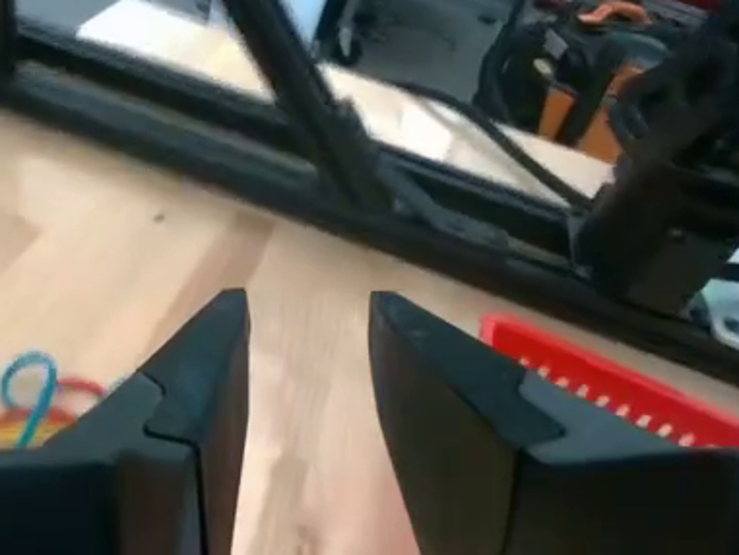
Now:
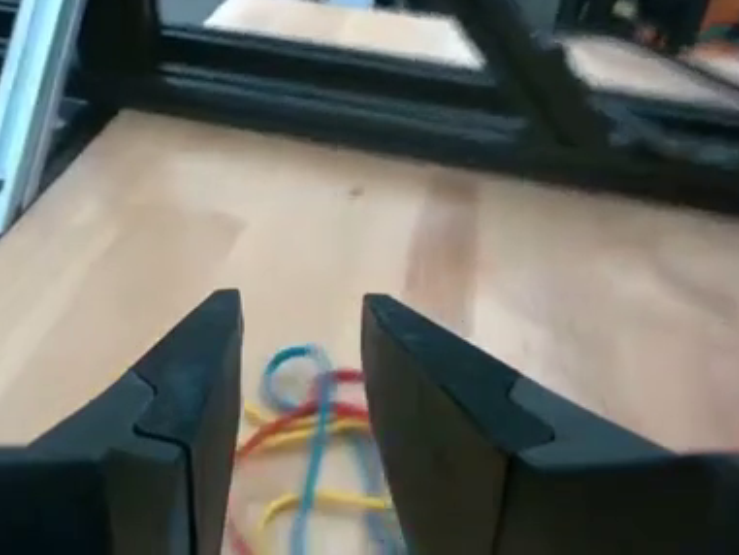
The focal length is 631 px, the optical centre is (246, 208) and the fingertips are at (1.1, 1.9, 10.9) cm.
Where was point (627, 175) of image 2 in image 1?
[399, 235]
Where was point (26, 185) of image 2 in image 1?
out of view
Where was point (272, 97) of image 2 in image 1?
[106, 113]
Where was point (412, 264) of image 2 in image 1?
[183, 292]
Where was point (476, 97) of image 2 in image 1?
[281, 139]
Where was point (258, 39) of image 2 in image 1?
[108, 53]
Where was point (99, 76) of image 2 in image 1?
out of view
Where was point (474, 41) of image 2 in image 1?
[268, 79]
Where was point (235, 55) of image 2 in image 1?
[89, 64]
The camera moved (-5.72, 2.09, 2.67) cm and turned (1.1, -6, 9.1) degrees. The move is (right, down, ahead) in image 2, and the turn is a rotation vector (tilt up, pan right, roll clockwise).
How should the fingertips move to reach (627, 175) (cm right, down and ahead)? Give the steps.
Match in image 1: (399, 235)
Lens distortion: small
Without the rotation = (399, 235) rotated by (-1.1, 6, -9.1) degrees = (474, 217)
Parallax in x = 474 - 627 = -153 px
Pixels from centre = 474 - 246 = 228 px
Depth = (focal length · move right - pixels from centre · move ahead) / parallax = (631 · (-5.72) - 228 · 2.67) / (-153) = (-3609.32 - 608.76) / (-153) = -4218.08 / (-153) = 27.6 cm
Right of the camera = (x - centre x) · depth / focal length = (627 - 246) · 27.6 / 631 = 16.7 cm
Down from the camera = (y - centre y) · depth / focal length = (175 - 208) · 27.6 / 631 = -1.4 cm
Offset = (right, down, depth) - fingertips = (16.7, -1.4, 27.6) - (1.1, 1.9, 10.9) = (15.6, -3.3, 16.7) cm
If I closed now, would that point be between the fingertips? no
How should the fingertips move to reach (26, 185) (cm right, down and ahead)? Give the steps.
Match in image 1: out of view, so can't triangulate
Depth ≈ 26.5 cm
Right of the camera = (x - centre x) · depth / focal length = (26 - 246) · 26.5 / 631 = -9.2 cm
Down from the camera = (y - centre y) · depth / focal length = (185 - 208) · 26.5 / 631 = -1.0 cm
Offset = (right, down, depth) - fingertips = (-9.2, -1.0, 26.5) - (1.1, 1.9, 10.9) = (-10.3, -2.9, 15.6) cm
If I closed now, would that point be between the fingertips? no
